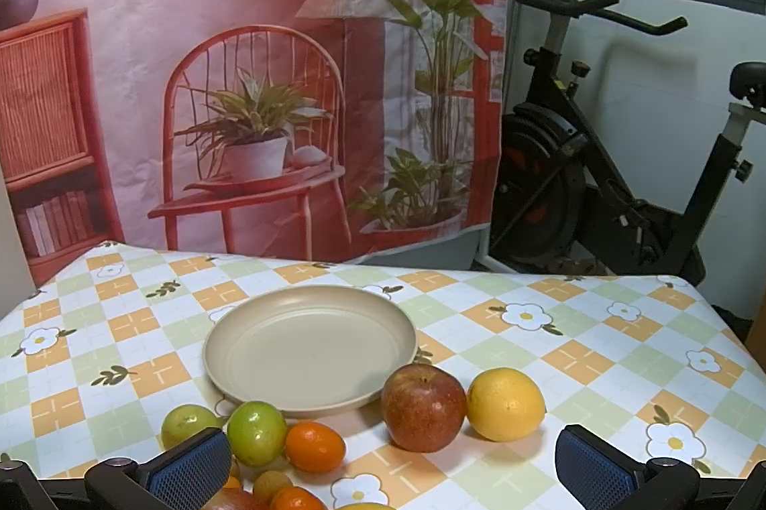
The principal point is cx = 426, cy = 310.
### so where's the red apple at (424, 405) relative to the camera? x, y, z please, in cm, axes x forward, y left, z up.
34.6, -2.2, -6.4

